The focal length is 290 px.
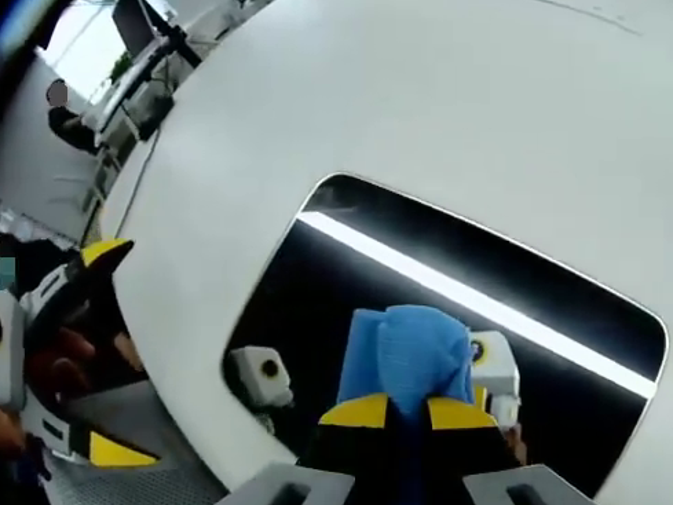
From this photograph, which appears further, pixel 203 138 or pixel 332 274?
pixel 203 138

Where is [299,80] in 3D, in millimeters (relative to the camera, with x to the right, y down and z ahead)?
(-47, -178, 265)

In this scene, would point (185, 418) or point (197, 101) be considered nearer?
point (185, 418)

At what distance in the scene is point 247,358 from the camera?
170mm

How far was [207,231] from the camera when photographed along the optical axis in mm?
237

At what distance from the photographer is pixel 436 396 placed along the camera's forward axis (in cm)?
9.4

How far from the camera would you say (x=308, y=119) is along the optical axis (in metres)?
0.23

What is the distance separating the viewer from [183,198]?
0.28 m

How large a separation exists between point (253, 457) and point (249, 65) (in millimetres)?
453

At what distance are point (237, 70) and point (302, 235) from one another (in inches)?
13.70

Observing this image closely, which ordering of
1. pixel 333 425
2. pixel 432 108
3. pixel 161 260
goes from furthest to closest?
pixel 161 260 → pixel 432 108 → pixel 333 425

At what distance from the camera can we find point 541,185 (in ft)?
0.42

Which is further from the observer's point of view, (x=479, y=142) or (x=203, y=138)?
(x=203, y=138)

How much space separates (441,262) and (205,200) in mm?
221

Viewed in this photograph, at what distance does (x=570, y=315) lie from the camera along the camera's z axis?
0.10 meters

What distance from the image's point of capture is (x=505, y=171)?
14.1cm

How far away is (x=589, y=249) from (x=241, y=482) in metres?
0.27

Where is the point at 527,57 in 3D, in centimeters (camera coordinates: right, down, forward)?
(14.7, -17.0, 16.2)

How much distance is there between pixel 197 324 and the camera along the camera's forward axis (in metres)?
0.21

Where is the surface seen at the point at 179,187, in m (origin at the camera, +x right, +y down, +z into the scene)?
(-0.184, -0.074, 0.294)

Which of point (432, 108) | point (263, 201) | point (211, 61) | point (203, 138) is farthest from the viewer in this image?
point (211, 61)

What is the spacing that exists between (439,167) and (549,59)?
0.16 meters

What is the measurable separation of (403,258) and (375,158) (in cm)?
7.5
